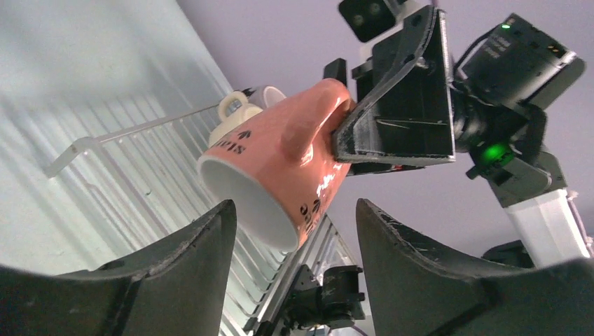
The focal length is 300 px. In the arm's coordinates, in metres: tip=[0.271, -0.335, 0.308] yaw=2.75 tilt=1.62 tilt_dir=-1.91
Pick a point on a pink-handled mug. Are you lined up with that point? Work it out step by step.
Pink-handled mug: at (269, 168)
Spot straight below the gripper: (295, 205)
Offset right in the picture ≈ -0.026 m
Offset up in the picture ≈ 0.001 m
Picture right, in the arm's axes = (cos(yaw), sin(yaw)) = (cos(2.75), sin(2.75)) = (-0.924, 0.382)
Picture up, in the arm's axes = (-sin(yaw), cos(yaw)) = (-0.382, -0.924)
Move = offset right × picture right + offset up × picture up = -0.026 × (-0.924, 0.382) + 0.001 × (-0.382, -0.924) = (0.024, -0.011) m
Target = tip + move = (0.271, -0.335) + (0.024, -0.011) = (0.295, -0.346) m
Length of the move = √(0.024² + (-0.011)²) = 0.026 m
Lined up (within 0.02 m)? 0.026 ≥ 0.02, so no
